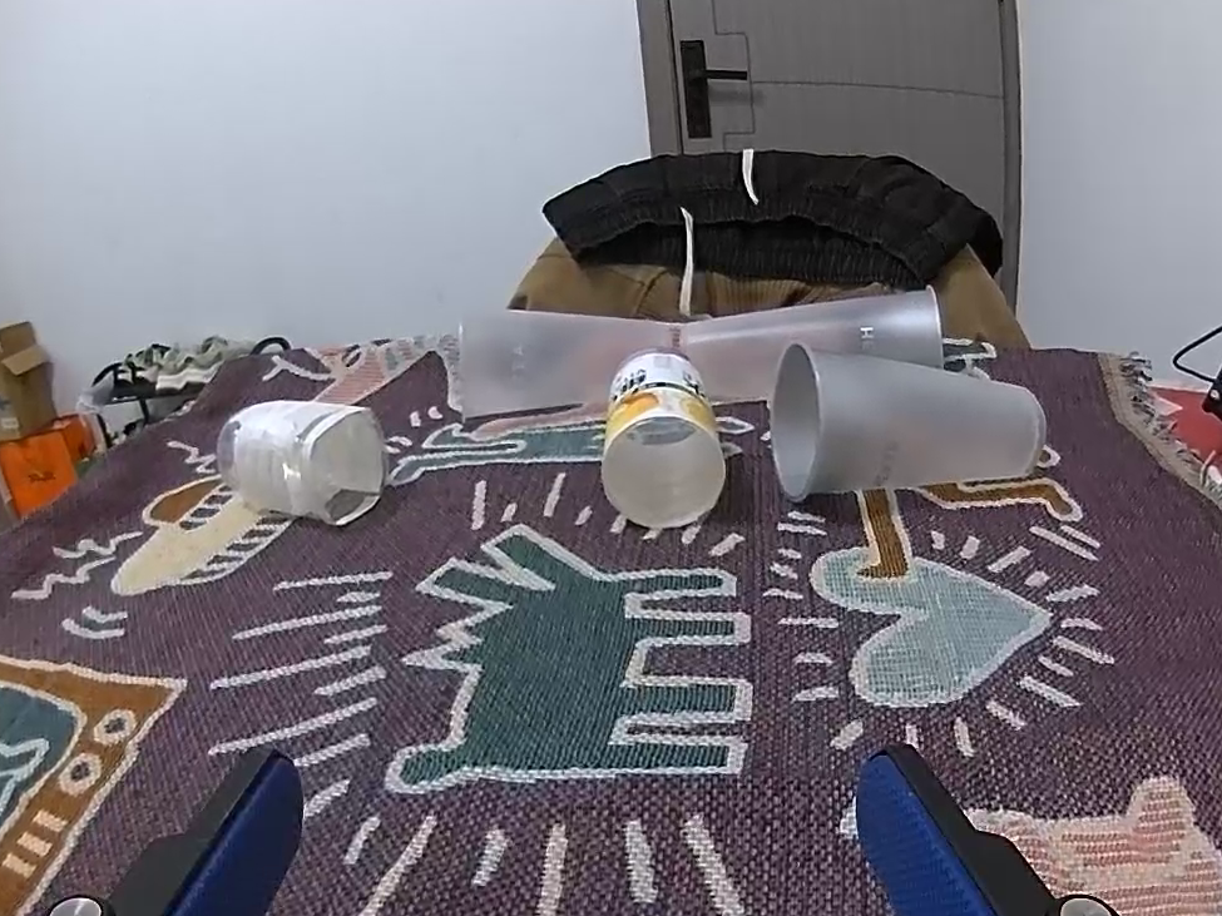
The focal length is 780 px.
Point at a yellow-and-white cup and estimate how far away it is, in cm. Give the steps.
Location: (663, 437)
Edge pixels: (604, 441), (720, 441)
Size in the image = 720 - 604 = 116 px
True size ≈ 5.7 cm
Depth = focal length · true size / size in the image = 780 · 5.7 / 116 = 38.3 cm
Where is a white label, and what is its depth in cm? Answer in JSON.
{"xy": [303, 459], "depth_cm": 41.2}
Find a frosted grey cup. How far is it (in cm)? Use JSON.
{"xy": [905, 437], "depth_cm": 37.7}
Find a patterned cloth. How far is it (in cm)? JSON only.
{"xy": [567, 876], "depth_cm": 22.5}
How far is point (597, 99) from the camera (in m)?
1.586
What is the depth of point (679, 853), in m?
0.228
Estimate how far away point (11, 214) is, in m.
1.886
